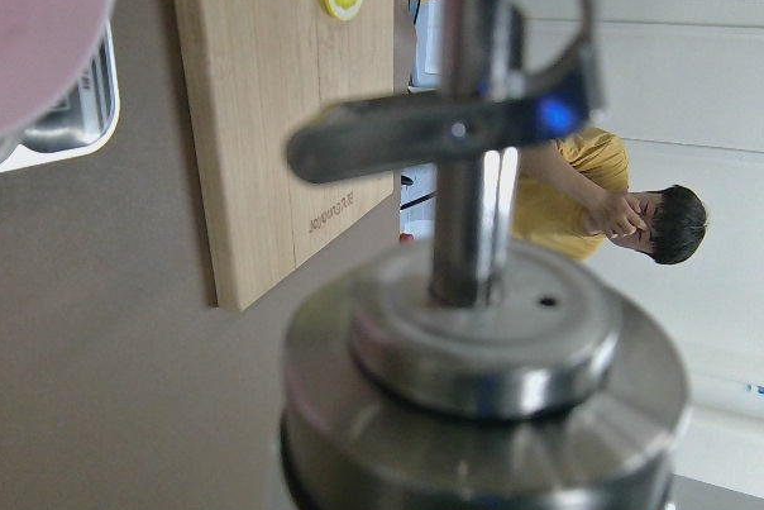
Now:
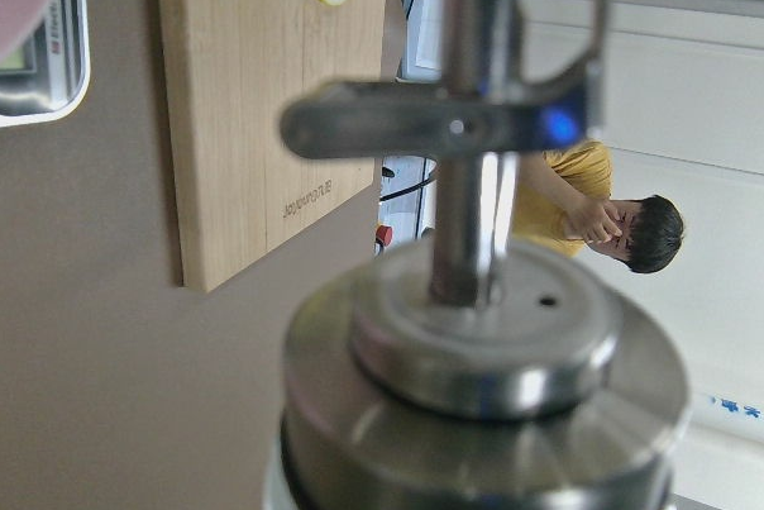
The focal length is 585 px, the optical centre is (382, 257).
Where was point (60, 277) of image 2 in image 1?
[101, 306]
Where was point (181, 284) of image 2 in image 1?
[215, 304]
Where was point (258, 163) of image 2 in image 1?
[282, 181]
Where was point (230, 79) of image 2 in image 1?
[251, 100]
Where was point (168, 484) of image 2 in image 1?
[214, 503]
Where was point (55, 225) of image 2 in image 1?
[93, 256]
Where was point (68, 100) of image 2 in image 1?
[101, 133]
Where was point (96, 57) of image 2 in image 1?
[123, 90]
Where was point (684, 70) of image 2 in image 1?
[695, 55]
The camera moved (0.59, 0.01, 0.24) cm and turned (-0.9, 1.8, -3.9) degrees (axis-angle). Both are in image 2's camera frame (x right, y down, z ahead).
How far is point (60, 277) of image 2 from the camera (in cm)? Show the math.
In image 1: (101, 306)
Lens distortion: small
With the camera's turn undone = (101, 306) rotated by (0.9, -1.8, 3.9) degrees = (76, 277)
Parallax in x = 76 - 60 = 16 px
Pixels from centre = 76 - 382 = -306 px
Depth = (focal length * move right - pixels from centre * move ahead) / parallax = (585 * 0.59 - (-306) * 0.24) / 16 = (345.15 - (-73.44)) / 16 = 418.59 / 16 = 26.2 cm
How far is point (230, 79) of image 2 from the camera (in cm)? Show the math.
In image 1: (251, 100)
Lens distortion: small
With the camera's turn undone = (251, 100) rotated by (0.9, -1.8, 3.9) degrees = (242, 80)
Parallax in x = 242 - 230 = 12 px
Pixels from centre = 242 - 382 = -140 px
Depth = (focal length * move right - pixels from centre * move ahead) / parallax = (585 * 0.59 - (-140) * 0.24) / 12 = (345.15 - (-33.6)) / 12 = 378.75 / 12 = 31.6 cm
